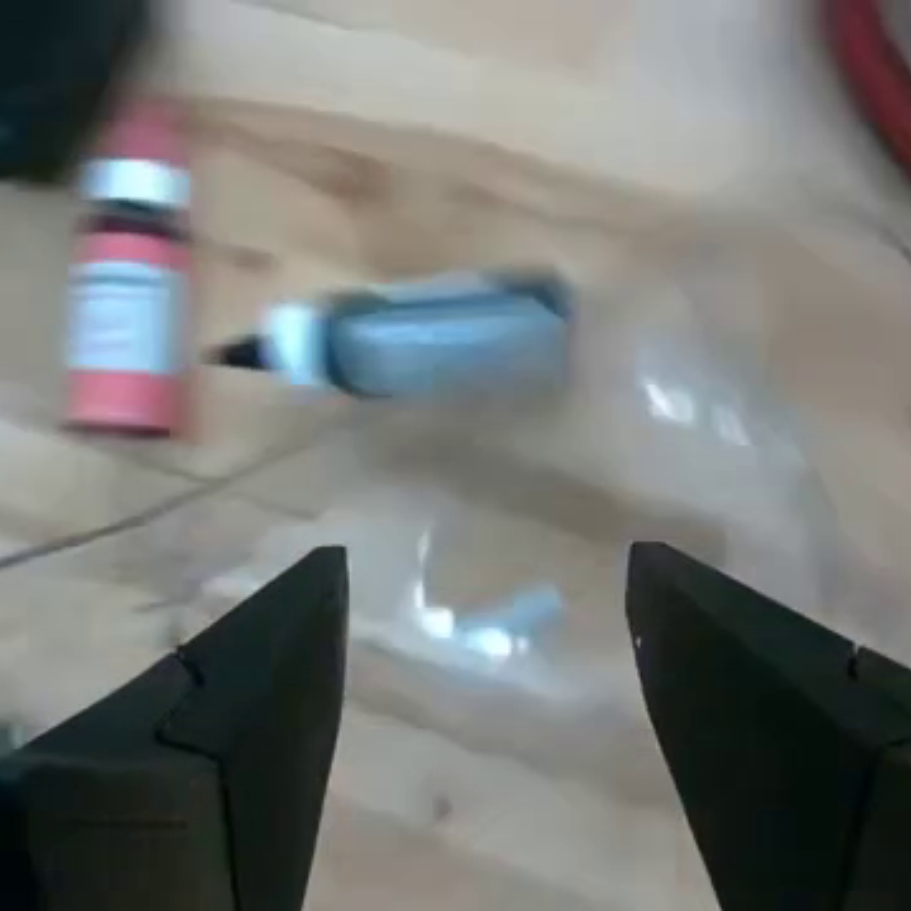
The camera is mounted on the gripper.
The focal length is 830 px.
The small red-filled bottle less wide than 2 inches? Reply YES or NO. YES.
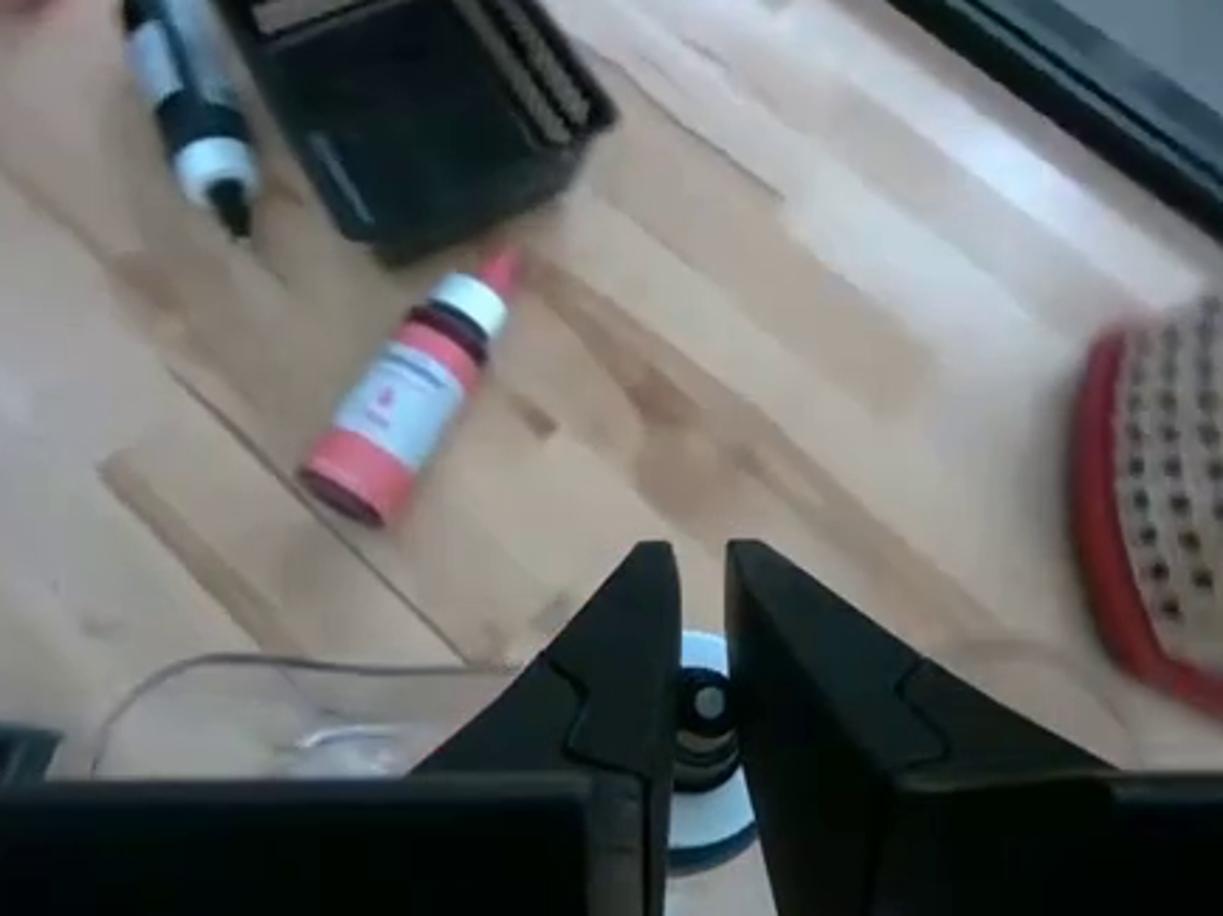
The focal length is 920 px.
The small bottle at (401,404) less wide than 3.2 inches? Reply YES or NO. YES.
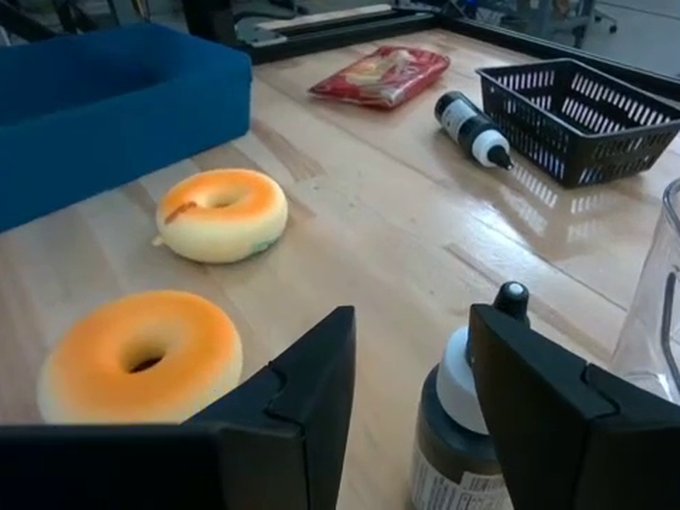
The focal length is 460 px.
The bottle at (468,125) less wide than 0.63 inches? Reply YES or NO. NO.
